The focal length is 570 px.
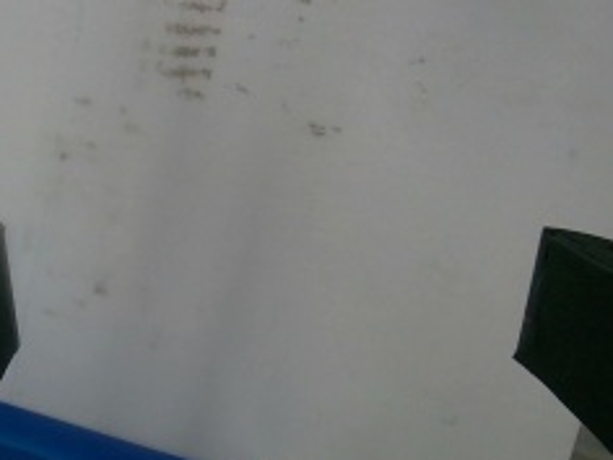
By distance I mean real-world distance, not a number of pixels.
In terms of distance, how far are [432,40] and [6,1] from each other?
22.6 centimetres

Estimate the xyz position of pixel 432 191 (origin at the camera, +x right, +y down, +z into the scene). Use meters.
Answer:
(0.061, -0.020, 0.296)

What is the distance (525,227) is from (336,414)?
13.4 cm

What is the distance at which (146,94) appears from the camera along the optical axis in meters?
0.29

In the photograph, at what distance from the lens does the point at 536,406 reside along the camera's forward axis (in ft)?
1.00

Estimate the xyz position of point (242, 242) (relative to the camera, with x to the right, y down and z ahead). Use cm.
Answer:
(-3.4, 0.7, 29.6)

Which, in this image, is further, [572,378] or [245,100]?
[245,100]

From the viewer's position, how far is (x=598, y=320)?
82mm

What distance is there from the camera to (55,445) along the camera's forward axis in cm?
27.8

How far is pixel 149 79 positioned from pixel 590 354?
0.26 m

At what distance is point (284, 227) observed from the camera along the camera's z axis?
0.970 feet

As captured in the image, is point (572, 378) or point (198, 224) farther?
point (198, 224)

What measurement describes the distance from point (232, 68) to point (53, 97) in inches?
3.90

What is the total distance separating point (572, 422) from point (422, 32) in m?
0.21

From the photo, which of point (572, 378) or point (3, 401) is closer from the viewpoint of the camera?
point (572, 378)

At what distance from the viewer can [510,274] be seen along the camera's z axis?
0.30 metres

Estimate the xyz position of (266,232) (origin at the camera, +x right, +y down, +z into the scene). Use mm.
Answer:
(-22, 1, 296)

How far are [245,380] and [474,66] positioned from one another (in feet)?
0.65

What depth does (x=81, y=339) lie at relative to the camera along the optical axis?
0.30 meters

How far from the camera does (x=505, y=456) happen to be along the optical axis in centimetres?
30.6

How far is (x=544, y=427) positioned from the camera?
0.31 meters
